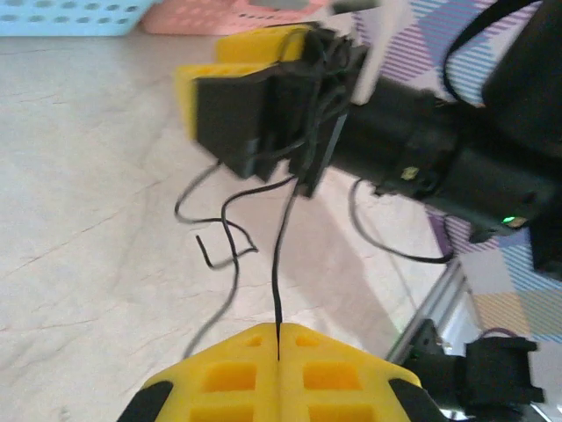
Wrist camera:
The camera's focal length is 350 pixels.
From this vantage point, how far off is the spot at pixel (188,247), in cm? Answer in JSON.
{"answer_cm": 27.1}
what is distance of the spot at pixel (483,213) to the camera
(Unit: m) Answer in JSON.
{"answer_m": 0.173}
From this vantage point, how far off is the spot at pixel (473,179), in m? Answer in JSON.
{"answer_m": 0.166}
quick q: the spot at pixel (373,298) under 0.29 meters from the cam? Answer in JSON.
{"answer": false}
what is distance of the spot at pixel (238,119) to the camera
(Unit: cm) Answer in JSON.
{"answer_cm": 16.5}
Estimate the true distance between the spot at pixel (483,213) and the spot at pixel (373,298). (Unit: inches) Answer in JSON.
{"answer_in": 11.1}
